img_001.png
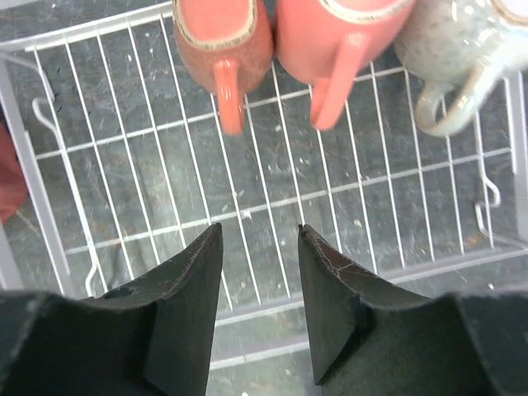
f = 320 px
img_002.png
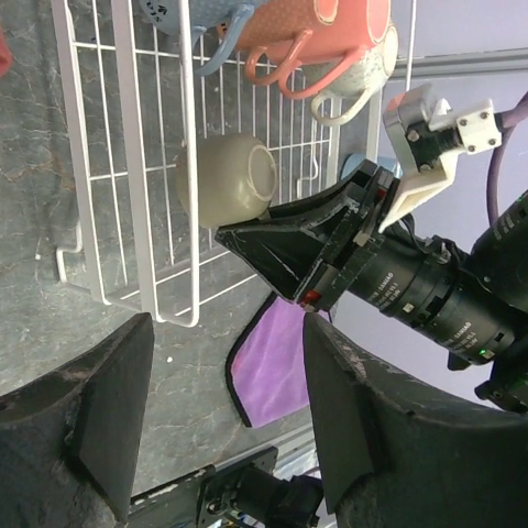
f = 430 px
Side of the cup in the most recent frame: right.
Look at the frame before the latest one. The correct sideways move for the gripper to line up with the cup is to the right.
